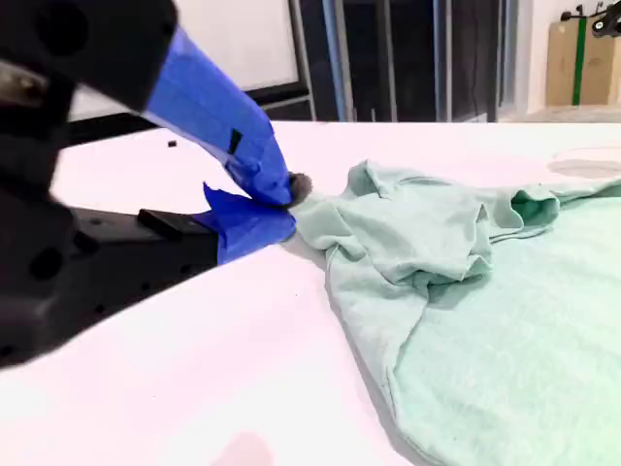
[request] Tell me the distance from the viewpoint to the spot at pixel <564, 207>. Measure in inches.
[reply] 11.3
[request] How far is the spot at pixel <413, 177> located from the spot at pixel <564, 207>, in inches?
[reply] 4.6
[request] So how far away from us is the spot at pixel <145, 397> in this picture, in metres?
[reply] 0.171
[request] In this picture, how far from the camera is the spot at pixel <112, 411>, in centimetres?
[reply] 16.7
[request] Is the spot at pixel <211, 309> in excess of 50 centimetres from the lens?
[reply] no
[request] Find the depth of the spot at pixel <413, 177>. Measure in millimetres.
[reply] 357
